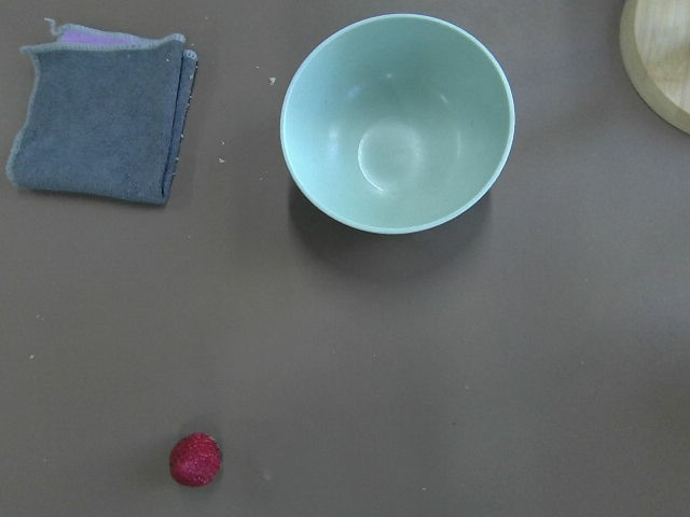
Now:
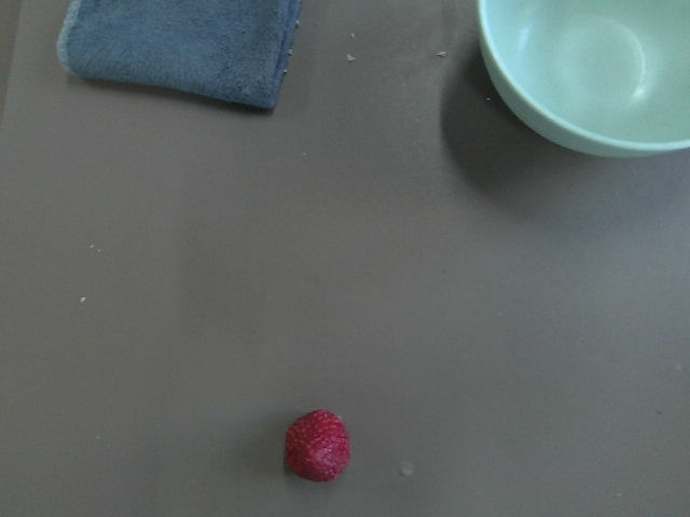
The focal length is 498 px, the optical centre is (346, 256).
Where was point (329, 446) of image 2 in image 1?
[195, 459]
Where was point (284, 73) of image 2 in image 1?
[173, 176]
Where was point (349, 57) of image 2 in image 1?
[221, 160]
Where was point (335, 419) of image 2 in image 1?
[206, 439]
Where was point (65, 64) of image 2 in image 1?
[12, 181]
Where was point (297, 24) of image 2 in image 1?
[181, 137]
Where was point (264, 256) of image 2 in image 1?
[161, 317]
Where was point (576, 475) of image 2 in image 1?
[392, 475]
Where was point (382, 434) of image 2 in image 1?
[248, 449]
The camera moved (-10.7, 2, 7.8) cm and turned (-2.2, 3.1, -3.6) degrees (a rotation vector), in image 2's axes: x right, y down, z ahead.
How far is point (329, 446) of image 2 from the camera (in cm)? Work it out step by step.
In image 1: (195, 459)
Lens distortion: small
Without the rotation = (195, 459) rotated by (2.2, -3.1, 3.6) degrees = (156, 430)
Disparity in x = 156 - 329 = -173 px
Pixels from centre = 156 - 346 = -190 px
Depth = (focal length × move right - pixels from centre × move ahead) / disparity = (498 × (-10.7) - (-190) × 7.8) / (-173) = (-5328.6 - (-1482)) / (-173) = -3846.6 / (-173) = 22.2 cm
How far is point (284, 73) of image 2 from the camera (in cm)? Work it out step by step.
In image 1: (173, 176)
Lens distortion: small
Without the rotation = (173, 176) rotated by (2.2, -3.1, 3.6) degrees = (147, 143)
Disparity in x = 147 - 284 = -137 px
Pixels from centre = 147 - 346 = -199 px
Depth = (focal length × move right - pixels from centre × move ahead) / disparity = (498 × (-10.7) - (-199) × 7.8) / (-137) = (-5328.6 - (-1552.2)) / (-137) = -3776.4 / (-137) = 27.6 cm
